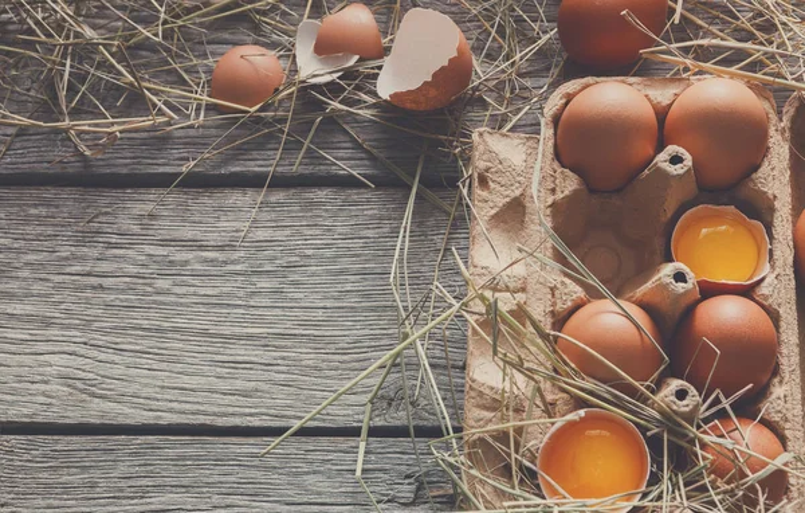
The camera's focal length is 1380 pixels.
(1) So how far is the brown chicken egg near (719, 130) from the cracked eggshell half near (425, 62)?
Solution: 143 millimeters.
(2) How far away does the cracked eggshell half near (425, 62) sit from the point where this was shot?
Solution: 631 millimeters.
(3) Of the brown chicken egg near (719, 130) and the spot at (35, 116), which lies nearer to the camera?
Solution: The brown chicken egg near (719, 130).
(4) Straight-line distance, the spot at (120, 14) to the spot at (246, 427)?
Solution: 213 millimeters.
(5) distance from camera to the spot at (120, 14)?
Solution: 677 millimeters.
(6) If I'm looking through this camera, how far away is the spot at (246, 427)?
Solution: 629 millimeters.
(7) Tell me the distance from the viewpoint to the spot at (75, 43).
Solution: 662 millimeters.
